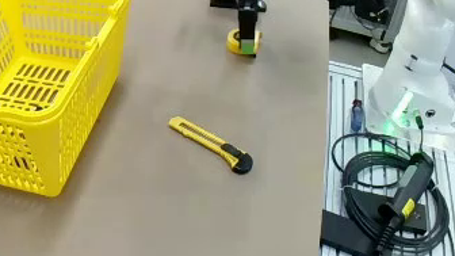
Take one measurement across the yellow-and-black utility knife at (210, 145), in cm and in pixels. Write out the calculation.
Physical size: about 14.5 cm
Opposite edges: (169, 121), (251, 169)
Apparent size = sqrt((251 - 169)^2 + (169 - 121)^2) = 95 px
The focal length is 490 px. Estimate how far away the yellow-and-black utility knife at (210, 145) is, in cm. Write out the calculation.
Distance from the camera = focal length * physical size / apparent size = 490 * 14.5 / 95 = 74.8 cm
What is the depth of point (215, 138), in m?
0.716
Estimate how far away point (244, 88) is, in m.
0.809
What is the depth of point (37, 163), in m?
0.564
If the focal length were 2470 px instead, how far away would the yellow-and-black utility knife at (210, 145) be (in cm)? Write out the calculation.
Distance from the camera = focal length * physical size / apparent size = 2470 * 14.5 / 95 = 377.0 cm
